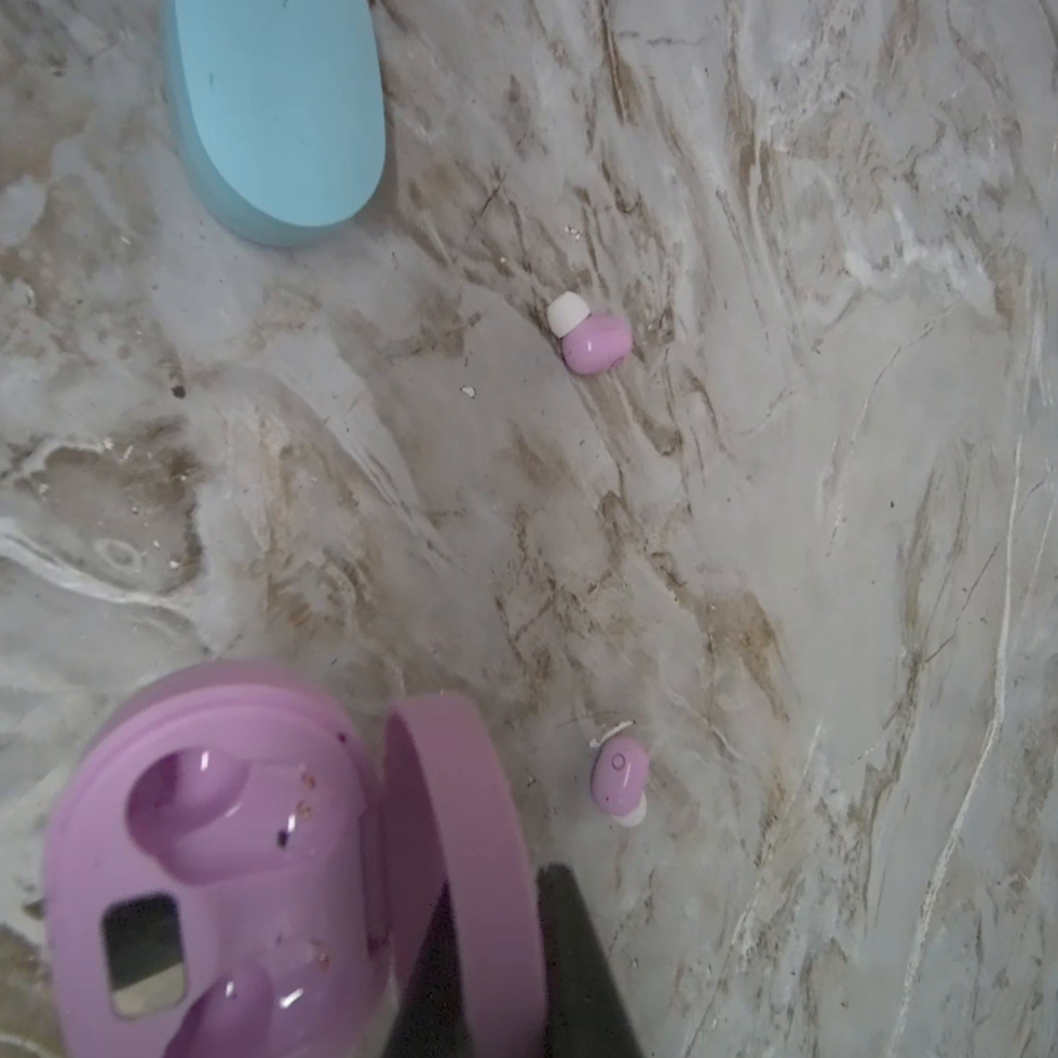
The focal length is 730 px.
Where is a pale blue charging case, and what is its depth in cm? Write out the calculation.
Position in the image: (271, 34)
Endpoints: (168, 79), (377, 54)
Size in the image = sqrt((377 - 168)^2 + (79 - 54)^2) = 210 px
Real size ≈ 4.2 cm
Depth = focal length * real size / size in the image = 730 * 4.2 / 210 = 14.6 cm
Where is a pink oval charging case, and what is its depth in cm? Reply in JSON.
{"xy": [249, 870], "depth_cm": 9.0}
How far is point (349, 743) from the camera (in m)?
0.10
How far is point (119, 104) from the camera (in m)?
0.15
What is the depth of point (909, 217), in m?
0.33
